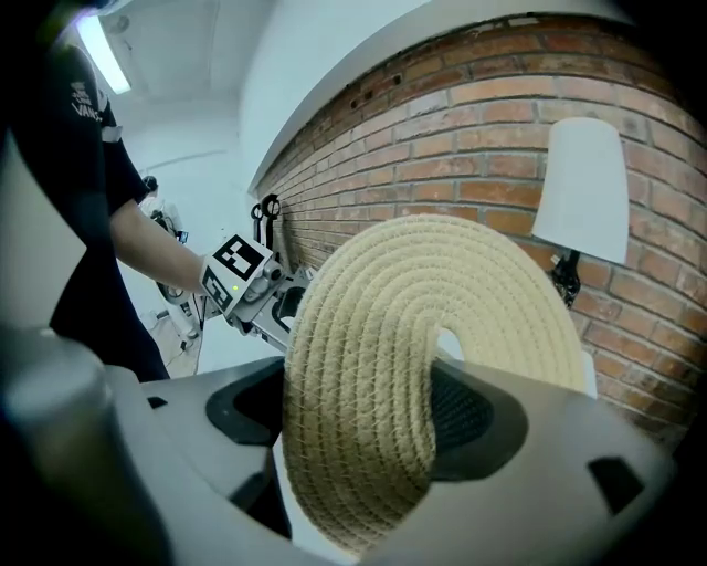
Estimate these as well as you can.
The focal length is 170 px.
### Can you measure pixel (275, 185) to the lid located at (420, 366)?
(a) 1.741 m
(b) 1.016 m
(a)

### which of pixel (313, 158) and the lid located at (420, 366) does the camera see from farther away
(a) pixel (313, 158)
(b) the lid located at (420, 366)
(a)

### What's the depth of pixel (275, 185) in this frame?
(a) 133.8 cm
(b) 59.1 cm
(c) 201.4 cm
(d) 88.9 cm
(a)

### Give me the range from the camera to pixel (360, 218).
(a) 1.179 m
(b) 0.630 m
(b)

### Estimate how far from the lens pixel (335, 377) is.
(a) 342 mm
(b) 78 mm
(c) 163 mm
(b)

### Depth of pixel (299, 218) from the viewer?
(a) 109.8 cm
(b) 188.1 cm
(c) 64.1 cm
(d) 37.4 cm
(a)

